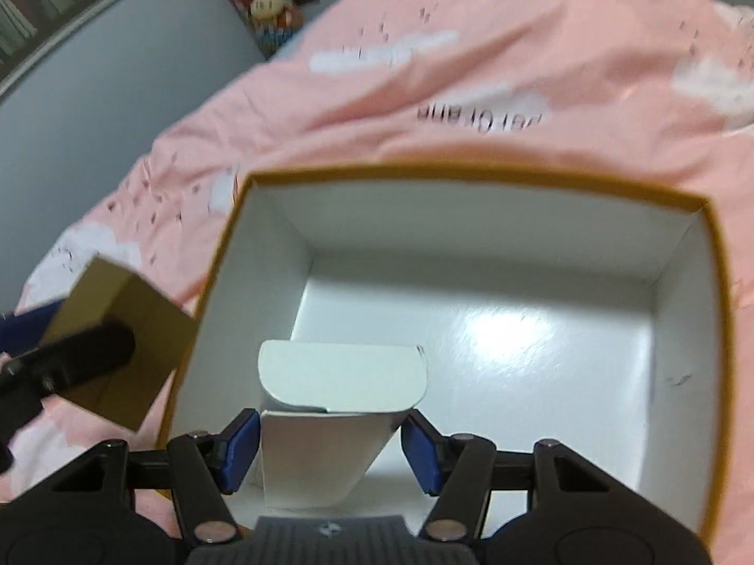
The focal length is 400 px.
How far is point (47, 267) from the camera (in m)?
0.43
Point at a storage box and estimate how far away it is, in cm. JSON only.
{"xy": [564, 308], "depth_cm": 24.8}
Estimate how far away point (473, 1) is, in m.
0.41
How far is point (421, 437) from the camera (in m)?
0.10
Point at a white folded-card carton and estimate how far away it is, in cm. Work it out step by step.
Location: (337, 401)
Endpoints: (261, 424), (399, 424)
Size in pixels = 399 − 261 = 138 px
True size ≈ 4.1 cm
Depth = focal length × true size ÷ size in pixels = 400 × 4.1 ÷ 138 = 11.9 cm
